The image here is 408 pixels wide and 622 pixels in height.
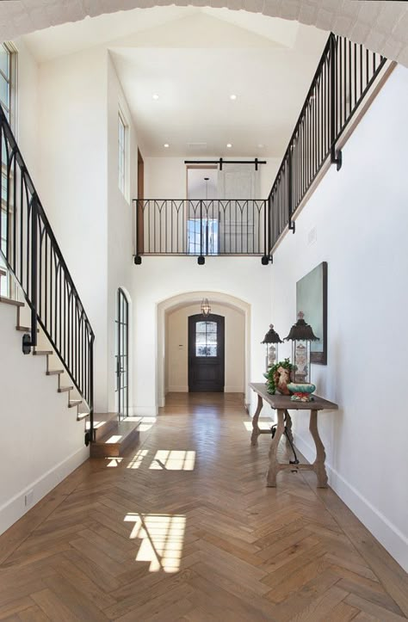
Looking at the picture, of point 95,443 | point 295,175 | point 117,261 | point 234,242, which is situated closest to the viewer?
point 95,443

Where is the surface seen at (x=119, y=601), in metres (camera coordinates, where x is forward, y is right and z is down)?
(2.29, -0.41, 1.42)

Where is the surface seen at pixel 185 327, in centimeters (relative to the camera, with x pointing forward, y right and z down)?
(1377, -54, 48)

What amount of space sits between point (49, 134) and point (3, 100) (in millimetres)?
1046

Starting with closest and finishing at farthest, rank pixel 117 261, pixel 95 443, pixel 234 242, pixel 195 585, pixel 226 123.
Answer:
pixel 195 585 < pixel 95 443 < pixel 117 261 < pixel 226 123 < pixel 234 242

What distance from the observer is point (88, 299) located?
22.1ft

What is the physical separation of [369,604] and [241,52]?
23.7 feet

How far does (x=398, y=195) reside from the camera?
2801mm

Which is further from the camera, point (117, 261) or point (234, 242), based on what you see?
point (234, 242)

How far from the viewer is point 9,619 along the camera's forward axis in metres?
2.14

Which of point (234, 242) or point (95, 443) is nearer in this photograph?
point (95, 443)

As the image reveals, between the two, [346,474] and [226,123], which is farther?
[226,123]

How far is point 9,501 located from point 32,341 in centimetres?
115

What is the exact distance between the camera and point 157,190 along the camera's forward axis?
35.4 ft

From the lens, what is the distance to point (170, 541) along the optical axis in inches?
119

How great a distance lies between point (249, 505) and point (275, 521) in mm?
383

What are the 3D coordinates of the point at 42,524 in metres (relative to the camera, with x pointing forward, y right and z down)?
(3.30, -1.14, 1.50)

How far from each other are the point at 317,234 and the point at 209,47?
398cm

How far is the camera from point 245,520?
11.2ft

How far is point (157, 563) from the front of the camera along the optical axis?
2707 millimetres

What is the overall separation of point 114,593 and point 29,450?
156 centimetres

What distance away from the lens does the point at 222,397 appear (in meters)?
12.3

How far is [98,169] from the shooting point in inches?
268
